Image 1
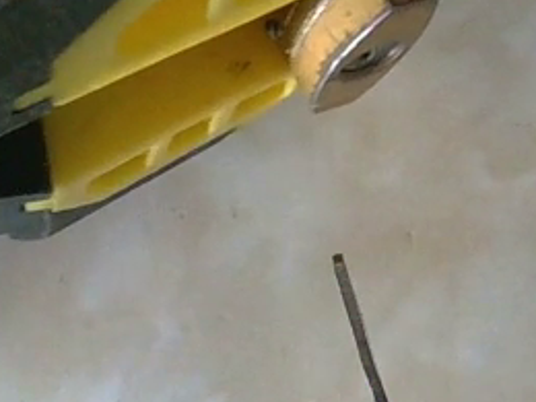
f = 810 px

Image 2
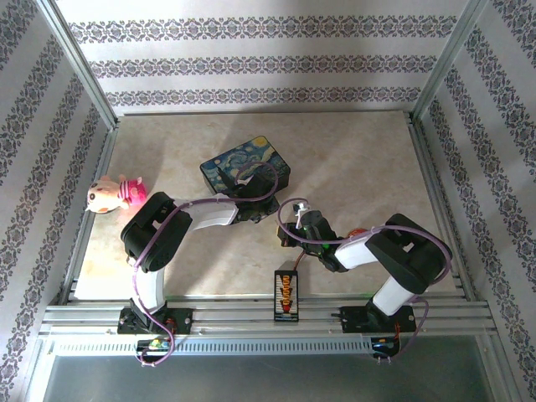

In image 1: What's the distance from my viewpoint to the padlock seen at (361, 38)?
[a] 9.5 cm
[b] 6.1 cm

a

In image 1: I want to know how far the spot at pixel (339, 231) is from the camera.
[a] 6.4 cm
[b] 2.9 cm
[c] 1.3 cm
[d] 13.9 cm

d

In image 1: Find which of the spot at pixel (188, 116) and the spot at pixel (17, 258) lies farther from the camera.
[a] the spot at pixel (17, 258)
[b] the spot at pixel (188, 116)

a

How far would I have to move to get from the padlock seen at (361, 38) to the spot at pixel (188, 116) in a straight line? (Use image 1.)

2.8 cm.

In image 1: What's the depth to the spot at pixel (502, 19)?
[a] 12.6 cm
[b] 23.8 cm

a

